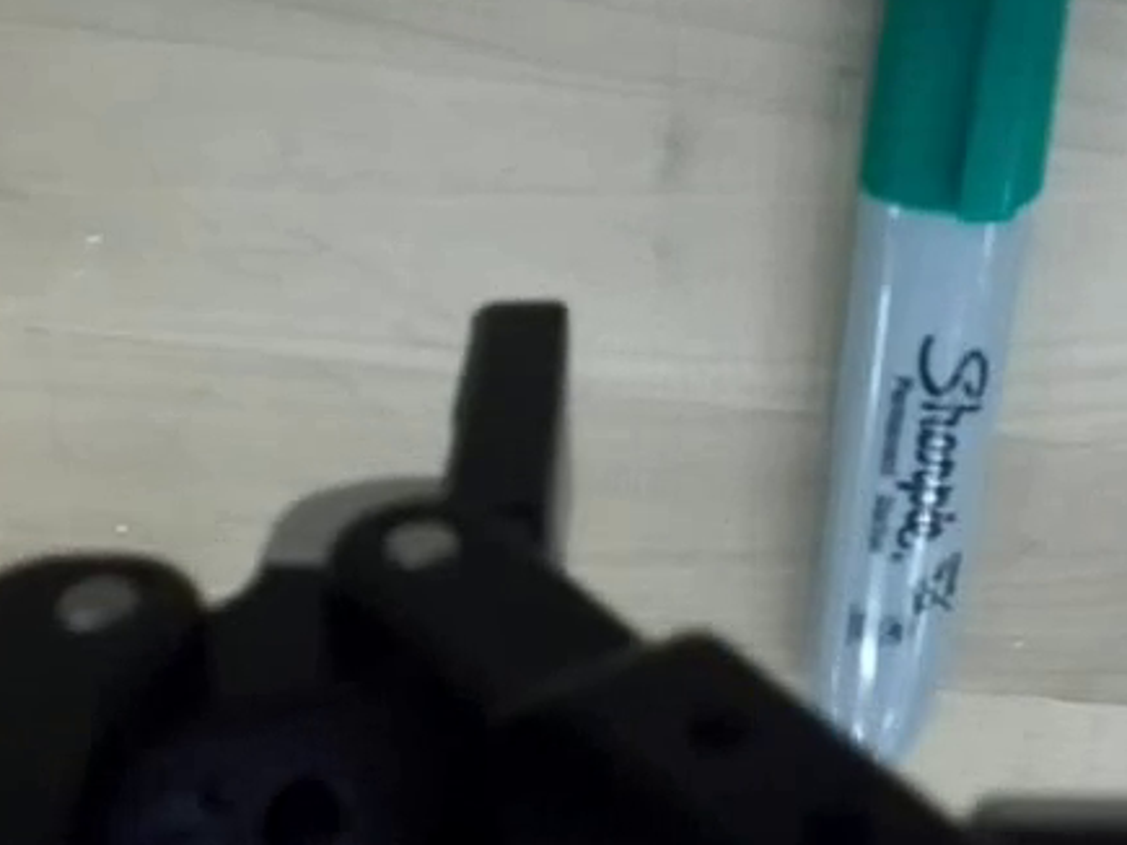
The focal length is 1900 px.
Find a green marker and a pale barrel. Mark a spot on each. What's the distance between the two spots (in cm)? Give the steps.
Green marker: at (952, 219), depth ≈ 22.8 cm
Pale barrel: at (928, 449), depth ≈ 24.3 cm
Difference across the image ≈ 3.0 cm
Depth difference = 24.3 − 22.8 = 1.5 cm
Distance = √(difference across the image² + depth difference²) = √(3.0² + 1.5²) = 3.4 cm
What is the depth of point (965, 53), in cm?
21.8
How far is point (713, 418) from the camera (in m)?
0.254
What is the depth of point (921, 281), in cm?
23.2
